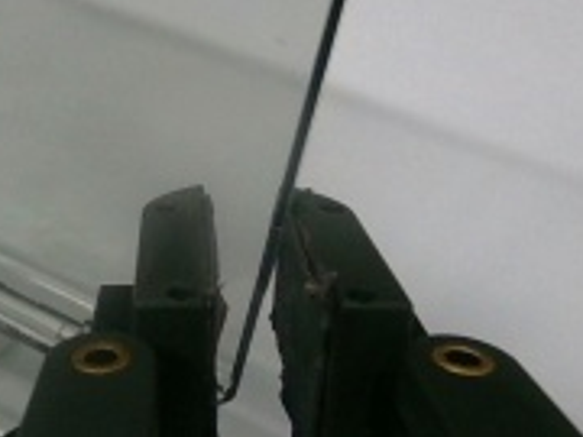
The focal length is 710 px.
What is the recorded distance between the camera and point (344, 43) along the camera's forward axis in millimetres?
242

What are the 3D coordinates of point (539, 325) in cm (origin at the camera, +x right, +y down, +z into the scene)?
(6.1, 2.7, 19.0)

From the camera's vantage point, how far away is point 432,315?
188 millimetres

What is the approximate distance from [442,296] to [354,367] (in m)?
0.118

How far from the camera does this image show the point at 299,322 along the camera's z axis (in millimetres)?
87

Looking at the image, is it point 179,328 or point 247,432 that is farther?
point 247,432

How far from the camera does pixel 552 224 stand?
0.208 metres

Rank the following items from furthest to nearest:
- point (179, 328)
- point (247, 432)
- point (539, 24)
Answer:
point (539, 24), point (247, 432), point (179, 328)

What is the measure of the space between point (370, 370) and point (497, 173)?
0.150 meters

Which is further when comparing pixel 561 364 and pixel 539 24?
pixel 539 24

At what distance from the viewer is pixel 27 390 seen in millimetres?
160

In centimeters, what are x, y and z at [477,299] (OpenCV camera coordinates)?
(4.7, 2.1, 19.3)

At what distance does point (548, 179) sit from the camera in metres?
0.217

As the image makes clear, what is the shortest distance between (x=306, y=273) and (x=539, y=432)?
3.2cm

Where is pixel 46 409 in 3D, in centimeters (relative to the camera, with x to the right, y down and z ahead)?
(-2.2, 1.7, 6.0)

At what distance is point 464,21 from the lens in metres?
0.253

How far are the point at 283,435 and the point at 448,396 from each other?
10.6 centimetres

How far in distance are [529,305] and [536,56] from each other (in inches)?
3.69

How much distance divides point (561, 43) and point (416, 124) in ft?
0.208

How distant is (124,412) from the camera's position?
0.061 m

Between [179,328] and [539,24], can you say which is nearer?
[179,328]

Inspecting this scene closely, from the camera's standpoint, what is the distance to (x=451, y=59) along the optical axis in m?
0.242

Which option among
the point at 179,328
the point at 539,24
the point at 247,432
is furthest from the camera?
the point at 539,24
